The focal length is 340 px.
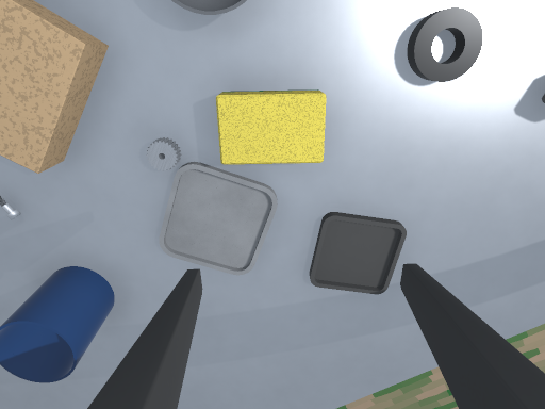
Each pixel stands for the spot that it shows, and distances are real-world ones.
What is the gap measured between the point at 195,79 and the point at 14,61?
0.519 ft

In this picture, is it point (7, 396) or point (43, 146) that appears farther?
point (7, 396)

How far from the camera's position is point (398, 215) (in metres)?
0.424

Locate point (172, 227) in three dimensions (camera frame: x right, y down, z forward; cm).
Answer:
(-12.3, 2.8, 42.4)

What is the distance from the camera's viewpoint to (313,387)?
0.540 metres

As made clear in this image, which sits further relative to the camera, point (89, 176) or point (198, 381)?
point (198, 381)

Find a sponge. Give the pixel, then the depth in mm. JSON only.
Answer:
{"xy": [271, 127], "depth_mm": 340}

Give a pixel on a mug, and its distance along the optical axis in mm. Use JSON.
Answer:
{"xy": [63, 312], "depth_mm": 381}

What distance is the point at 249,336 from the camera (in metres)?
0.498

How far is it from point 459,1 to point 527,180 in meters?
0.220

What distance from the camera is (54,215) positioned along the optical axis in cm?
42.0

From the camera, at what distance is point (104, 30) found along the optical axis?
0.341 metres

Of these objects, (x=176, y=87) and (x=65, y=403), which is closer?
(x=176, y=87)

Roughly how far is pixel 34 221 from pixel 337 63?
1.317 ft

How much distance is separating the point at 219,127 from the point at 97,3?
6.52 inches

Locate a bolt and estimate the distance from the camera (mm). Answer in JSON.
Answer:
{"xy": [9, 209], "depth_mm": 406}

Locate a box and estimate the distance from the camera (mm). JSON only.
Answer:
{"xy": [43, 82], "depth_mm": 313}

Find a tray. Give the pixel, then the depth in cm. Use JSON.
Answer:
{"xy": [216, 218], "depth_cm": 42.0}

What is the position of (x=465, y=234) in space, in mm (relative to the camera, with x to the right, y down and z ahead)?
(244, 38, 435)

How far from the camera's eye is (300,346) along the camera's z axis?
507mm

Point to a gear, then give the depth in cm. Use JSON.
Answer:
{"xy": [163, 153], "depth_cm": 38.9}

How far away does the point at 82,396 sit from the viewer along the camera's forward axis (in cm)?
54.4

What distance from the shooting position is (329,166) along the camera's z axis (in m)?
0.398
